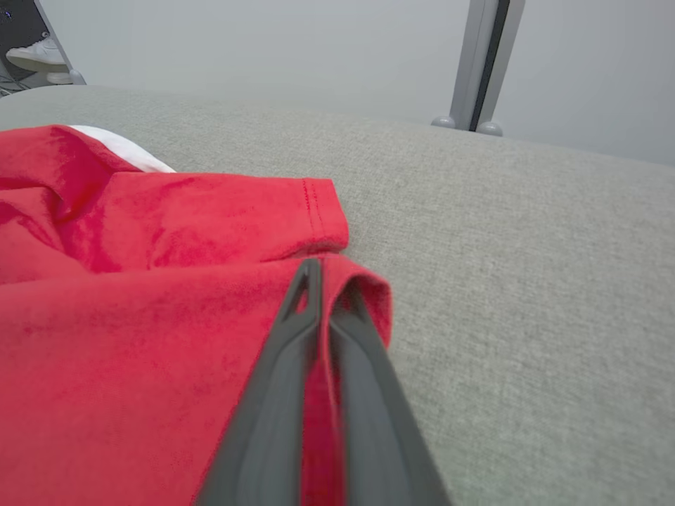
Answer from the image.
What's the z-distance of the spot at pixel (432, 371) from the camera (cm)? 13.5 cm
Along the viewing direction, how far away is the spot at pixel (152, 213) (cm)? 18.3 cm
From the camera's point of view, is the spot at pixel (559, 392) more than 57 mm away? yes
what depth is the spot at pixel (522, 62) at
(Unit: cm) 47.4 cm
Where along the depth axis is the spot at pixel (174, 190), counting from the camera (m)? 0.190 m
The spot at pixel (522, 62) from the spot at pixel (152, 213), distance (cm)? 51.9 cm
